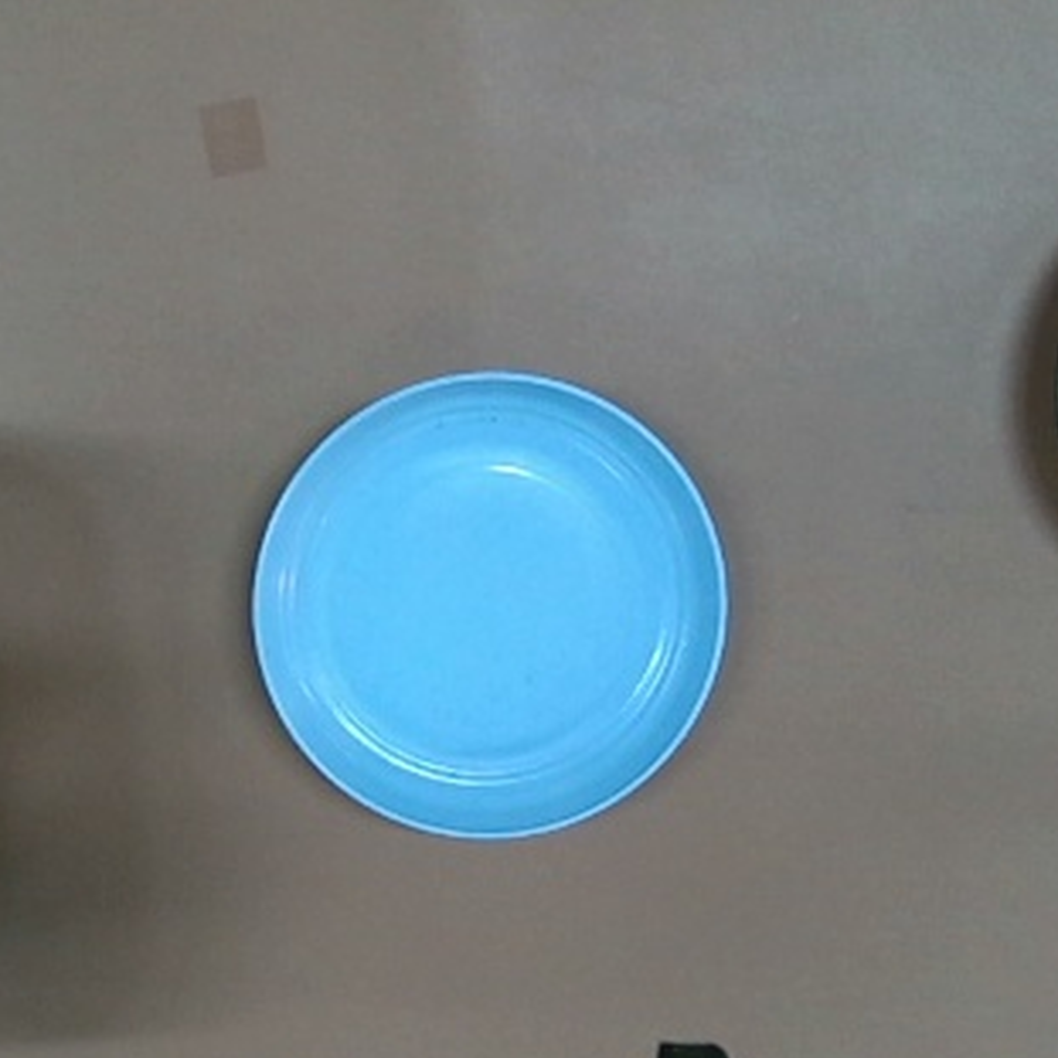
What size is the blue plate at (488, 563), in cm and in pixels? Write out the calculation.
Real size ≈ 20.0 cm
Edge pixels: (256, 605), (726, 605)
Size in pixels = 726 - 256 = 470 px
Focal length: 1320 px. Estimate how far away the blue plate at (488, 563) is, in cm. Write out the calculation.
Depth = focal length × real size / size in pixels = 1320 × 20.0 / 470 = 56.2 cm
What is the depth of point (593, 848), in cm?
59.5
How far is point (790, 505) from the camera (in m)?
0.574
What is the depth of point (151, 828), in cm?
59.5
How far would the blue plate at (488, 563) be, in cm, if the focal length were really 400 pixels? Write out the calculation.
Depth = focal length × real size / size in pixels = 400 × 20.0 / 470 = 17.0 cm
